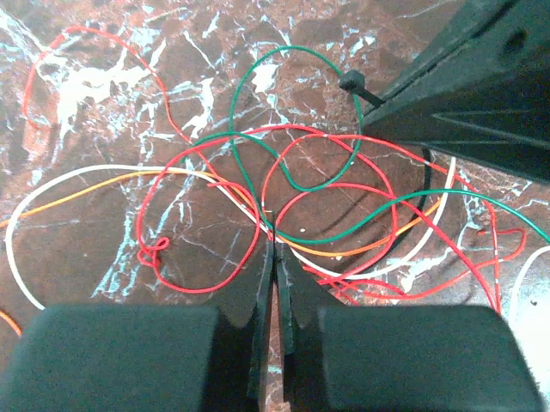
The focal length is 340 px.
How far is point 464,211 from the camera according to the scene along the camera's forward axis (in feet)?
0.590

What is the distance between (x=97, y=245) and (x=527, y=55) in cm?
22.0

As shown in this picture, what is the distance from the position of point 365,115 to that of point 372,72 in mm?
75

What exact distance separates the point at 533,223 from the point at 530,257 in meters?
0.018

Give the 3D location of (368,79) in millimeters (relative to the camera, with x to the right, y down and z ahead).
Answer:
(56, -78, 204)

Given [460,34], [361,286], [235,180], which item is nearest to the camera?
[460,34]

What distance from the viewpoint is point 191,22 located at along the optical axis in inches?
9.08

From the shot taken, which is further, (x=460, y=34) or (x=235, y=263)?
(x=235, y=263)

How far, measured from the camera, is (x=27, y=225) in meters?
0.216

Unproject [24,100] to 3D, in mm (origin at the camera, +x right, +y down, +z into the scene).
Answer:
(-179, -76, 237)

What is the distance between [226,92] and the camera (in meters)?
0.216

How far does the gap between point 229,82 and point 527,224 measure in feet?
0.621

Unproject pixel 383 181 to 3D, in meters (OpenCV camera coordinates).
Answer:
(0.061, -0.014, 0.189)

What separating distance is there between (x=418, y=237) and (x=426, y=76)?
0.096m

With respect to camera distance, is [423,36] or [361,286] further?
[423,36]

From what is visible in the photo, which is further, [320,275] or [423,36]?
[423,36]

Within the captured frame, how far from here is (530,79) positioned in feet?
0.263

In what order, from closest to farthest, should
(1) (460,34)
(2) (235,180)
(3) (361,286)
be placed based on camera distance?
1. (1) (460,34)
2. (3) (361,286)
3. (2) (235,180)

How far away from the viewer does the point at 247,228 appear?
0.195 metres

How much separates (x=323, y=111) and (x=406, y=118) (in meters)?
0.084

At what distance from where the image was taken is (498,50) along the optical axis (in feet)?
0.272

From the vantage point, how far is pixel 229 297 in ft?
0.265

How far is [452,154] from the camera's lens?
0.136m
